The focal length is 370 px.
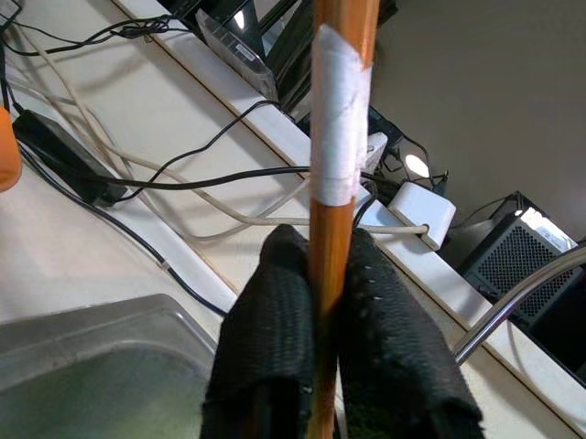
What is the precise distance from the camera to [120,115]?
0.495m

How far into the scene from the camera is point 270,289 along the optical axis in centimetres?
6.7

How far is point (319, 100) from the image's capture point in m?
0.065

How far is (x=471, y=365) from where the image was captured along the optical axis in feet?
1.436

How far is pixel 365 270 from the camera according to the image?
2.85 inches

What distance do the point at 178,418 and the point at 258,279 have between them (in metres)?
0.320

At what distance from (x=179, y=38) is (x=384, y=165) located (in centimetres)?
32.3

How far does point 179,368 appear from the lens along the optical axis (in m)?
0.325

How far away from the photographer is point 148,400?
310mm

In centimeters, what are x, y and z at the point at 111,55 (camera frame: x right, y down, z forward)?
(-25.3, -22.6, 51.1)

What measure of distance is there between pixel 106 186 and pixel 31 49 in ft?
0.833

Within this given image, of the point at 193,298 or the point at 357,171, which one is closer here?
the point at 357,171

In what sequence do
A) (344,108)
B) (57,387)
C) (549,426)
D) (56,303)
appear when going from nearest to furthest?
(344,108) < (57,387) < (56,303) < (549,426)

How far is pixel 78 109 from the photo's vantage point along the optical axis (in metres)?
0.490

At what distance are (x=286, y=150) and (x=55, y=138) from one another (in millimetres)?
270

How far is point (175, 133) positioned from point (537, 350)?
50.1 cm

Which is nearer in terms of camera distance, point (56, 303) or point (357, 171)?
point (357, 171)

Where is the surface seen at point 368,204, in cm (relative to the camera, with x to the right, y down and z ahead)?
(8.9, -1.4, 42.8)

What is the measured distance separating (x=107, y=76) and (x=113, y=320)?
0.374 meters

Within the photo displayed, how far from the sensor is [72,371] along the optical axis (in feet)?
0.741

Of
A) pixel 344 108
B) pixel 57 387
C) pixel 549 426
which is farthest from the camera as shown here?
pixel 549 426

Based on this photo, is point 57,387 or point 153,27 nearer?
point 57,387

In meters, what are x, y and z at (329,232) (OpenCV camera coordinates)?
(0.007, 0.003, 0.068)
